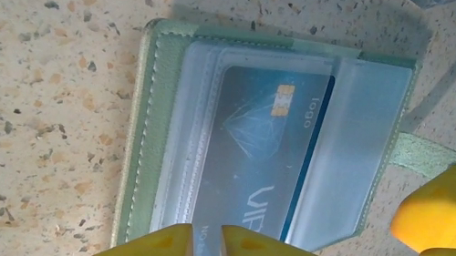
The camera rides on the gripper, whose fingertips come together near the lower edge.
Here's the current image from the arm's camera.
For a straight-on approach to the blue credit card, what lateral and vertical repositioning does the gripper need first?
20 mm right, 19 mm up.
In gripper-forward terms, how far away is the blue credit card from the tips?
37 mm.
